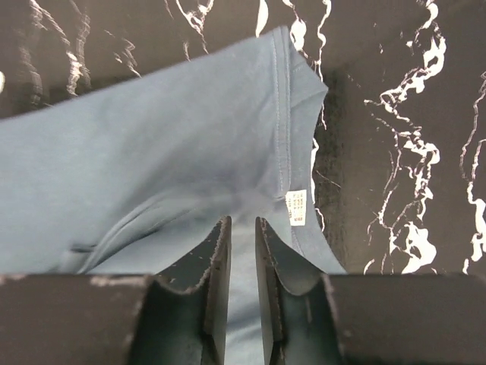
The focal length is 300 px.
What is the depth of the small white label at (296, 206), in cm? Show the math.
True size: about 2.6 cm
Endpoints: (296, 191), (296, 225)
Apparent size = 225 - 191 = 34 px
Depth = focal length * true size / apparent size = 300 * 2.6 / 34 = 22.9 cm
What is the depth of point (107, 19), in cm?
20.2
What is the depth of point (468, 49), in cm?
22.3
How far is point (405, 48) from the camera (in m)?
0.220
